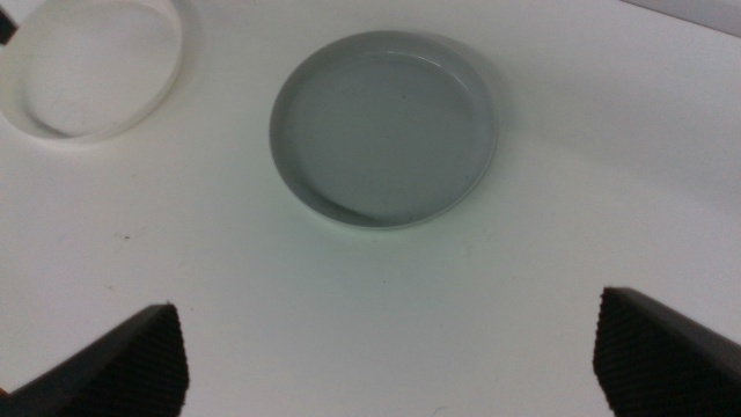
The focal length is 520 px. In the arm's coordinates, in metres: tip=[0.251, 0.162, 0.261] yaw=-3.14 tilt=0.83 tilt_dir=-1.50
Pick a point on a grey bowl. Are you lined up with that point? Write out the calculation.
Grey bowl: pixel (382, 125)
Where the gripper would land if lowered straight down: below the picture
Offset right in the picture ~ -0.015 m
Offset up in the picture ~ 0.244 m
Picture right, in the arm's axes = (cos(yaw), sin(yaw)) = (cos(-3.14), sin(-3.14)) = (-1.000, -0.002)
Picture up, in the arm's axes = (-sin(yaw), cos(yaw)) = (0.002, -1.000)
Move = offset right * picture right + offset up * picture up = -0.015 * (-1.000, -0.002) + 0.244 * (0.002, -1.000) = (0.015, -0.244) m
New position = tip + move = (0.251, 0.162) + (0.015, -0.244) = (0.266, -0.082) m
Distance to move = sqrt(0.015**2 + (-0.244)**2) = 0.244 m
Lined up (within 0.02 m)? 0.244 >= 0.02, so no
